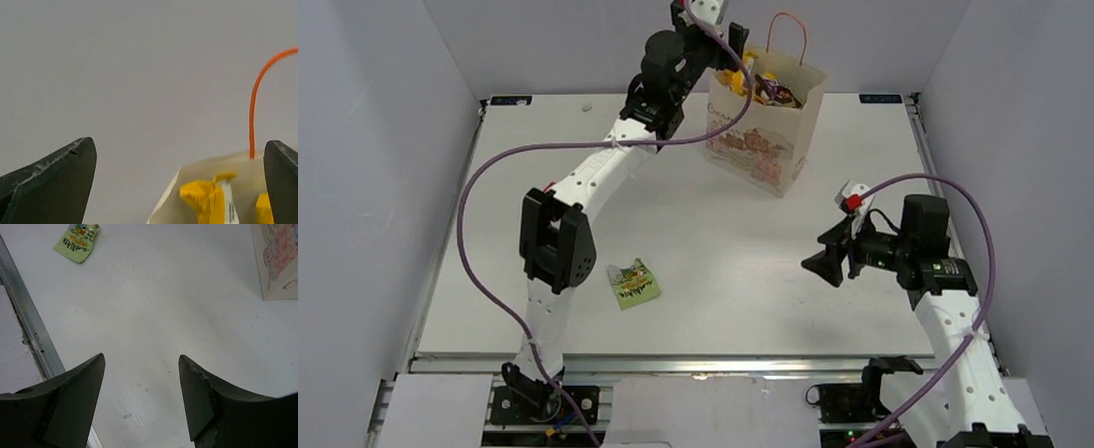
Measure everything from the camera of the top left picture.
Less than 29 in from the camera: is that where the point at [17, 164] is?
Yes

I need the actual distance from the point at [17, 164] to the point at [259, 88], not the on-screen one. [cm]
About 32.9 cm

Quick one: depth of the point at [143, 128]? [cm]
About 43.7 cm

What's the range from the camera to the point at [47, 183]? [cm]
About 10.7 cm

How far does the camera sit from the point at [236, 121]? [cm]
About 50.3 cm

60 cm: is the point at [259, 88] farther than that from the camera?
No

